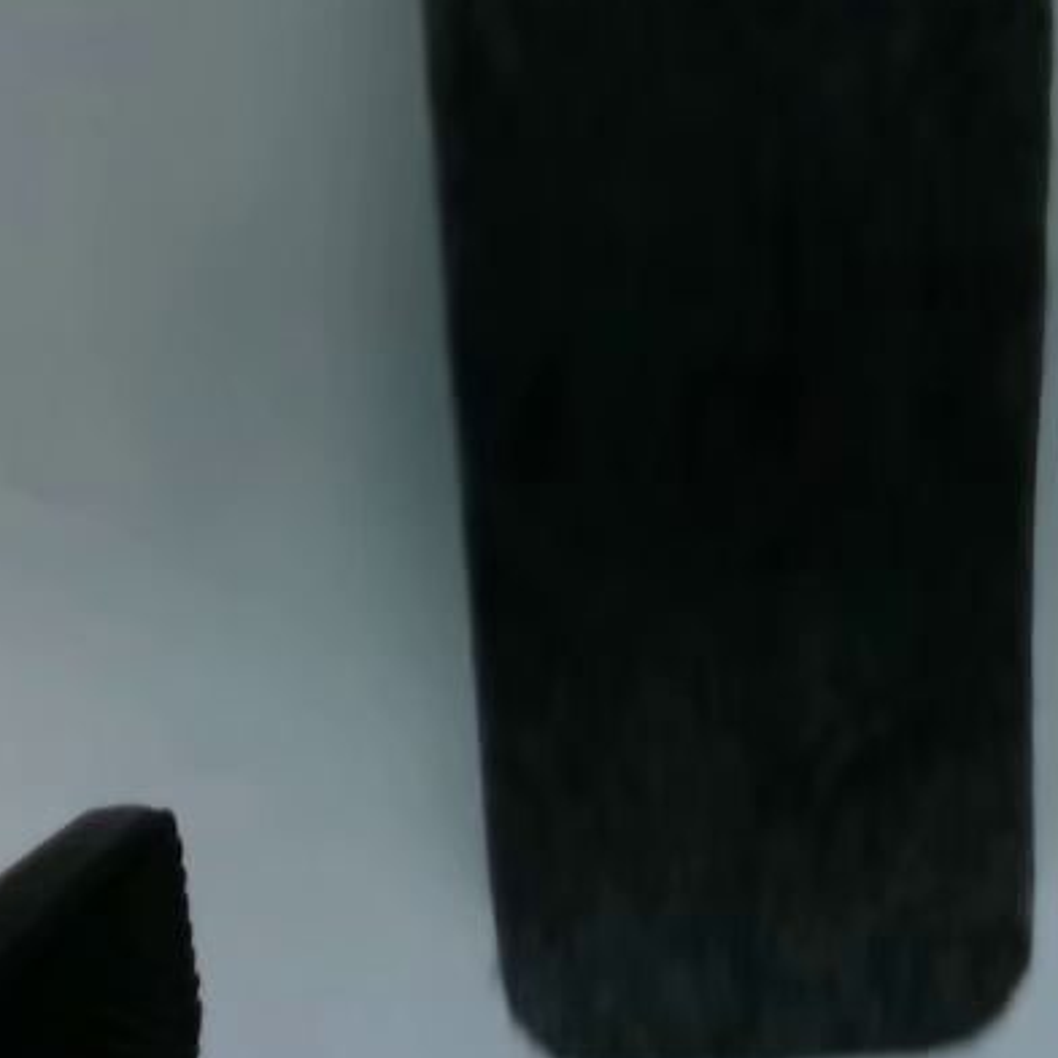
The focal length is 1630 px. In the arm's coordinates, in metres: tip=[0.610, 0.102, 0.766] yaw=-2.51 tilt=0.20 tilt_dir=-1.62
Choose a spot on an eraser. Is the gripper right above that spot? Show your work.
Eraser: at (738, 414)
Spot straight below the gripper: (682, 706)
Offset right in the image ≈ 0.005 m
Offset up in the image ≈ 0.027 m
Image right, in the arm's axes = (cos(yaw), sin(yaw)) = (cos(-2.51), sin(-2.51)) = (-0.807, -0.590)
Image up, in the arm's axes = (-sin(yaw), cos(yaw)) = (0.590, -0.807)
Move = offset right × image right + offset up × image up = 0.005 × (-0.807, -0.590) + 0.027 × (0.590, -0.807) = (0.012, -0.025) m
New position = tip + move = (0.610, 0.102) + (0.012, -0.025) = (0.622, 0.077) m
Length of the move = √(0.012² + (-0.025)²) = 0.028 m
Lined up (within 0.02 m)? 0.028 ≥ 0.02, so no
